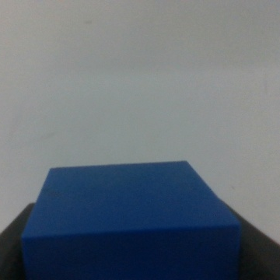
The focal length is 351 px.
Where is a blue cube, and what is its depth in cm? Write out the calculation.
Pixel: (129, 218)
Endpoints: (27, 220), (238, 220)
Apparent size = 238 - 27 = 211 px
Physical size ≈ 5.8 cm
Distance from the camera = focal length × physical size / apparent size = 351 × 5.8 / 211 = 9.6 cm
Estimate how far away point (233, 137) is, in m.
0.221
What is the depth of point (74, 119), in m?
0.213
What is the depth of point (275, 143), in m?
0.224
